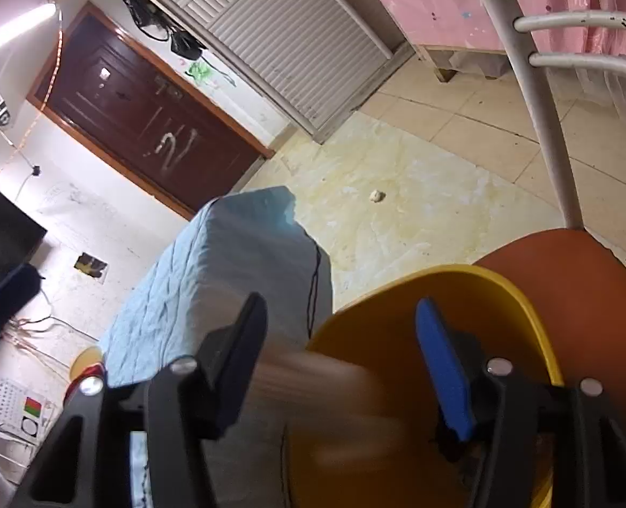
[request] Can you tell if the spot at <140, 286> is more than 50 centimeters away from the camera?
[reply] no
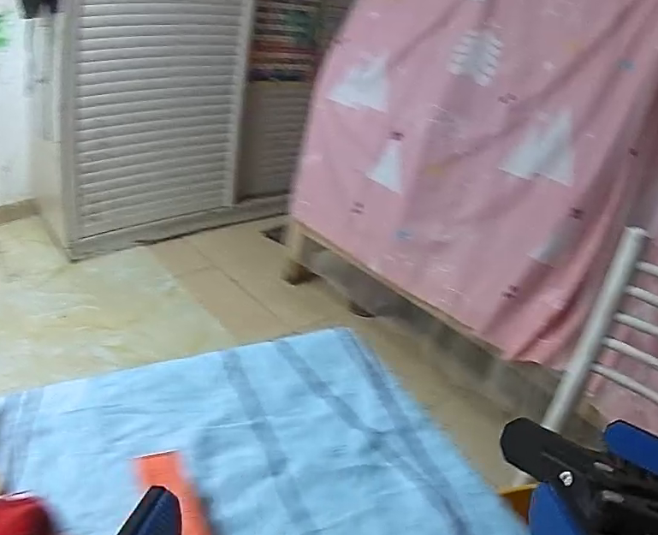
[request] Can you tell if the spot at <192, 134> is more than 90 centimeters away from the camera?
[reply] yes
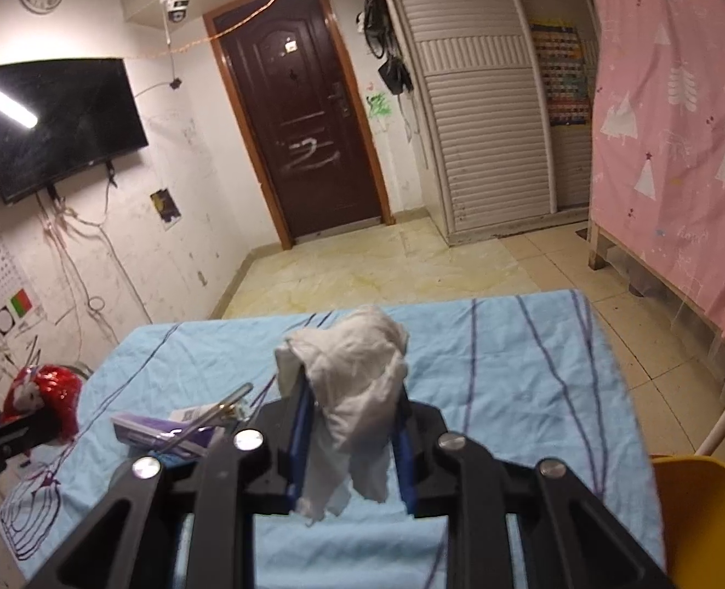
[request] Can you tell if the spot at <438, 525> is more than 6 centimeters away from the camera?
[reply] yes
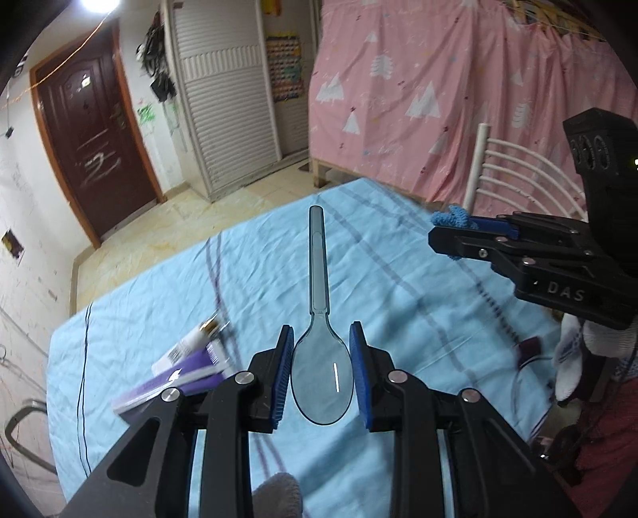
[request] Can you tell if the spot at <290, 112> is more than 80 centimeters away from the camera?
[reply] yes
